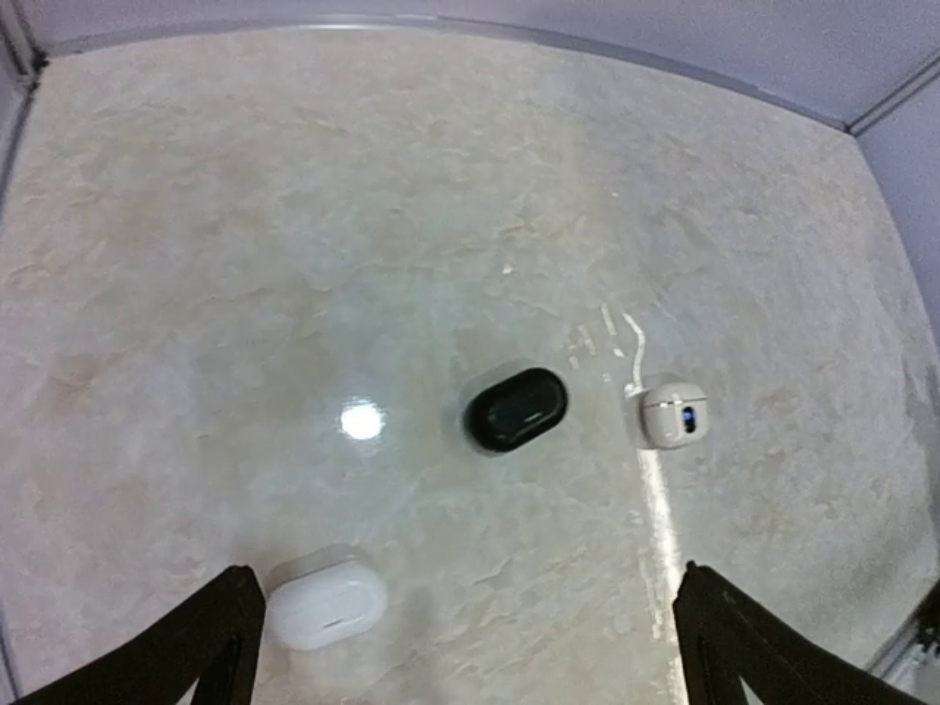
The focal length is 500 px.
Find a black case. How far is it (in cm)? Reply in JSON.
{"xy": [514, 410], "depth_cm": 28.9}
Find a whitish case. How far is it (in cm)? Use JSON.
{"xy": [676, 416], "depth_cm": 32.2}
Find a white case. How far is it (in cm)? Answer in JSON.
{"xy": [326, 602], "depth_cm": 22.8}
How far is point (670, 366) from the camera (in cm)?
36.0
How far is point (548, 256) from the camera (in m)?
0.355
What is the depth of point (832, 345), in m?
0.439
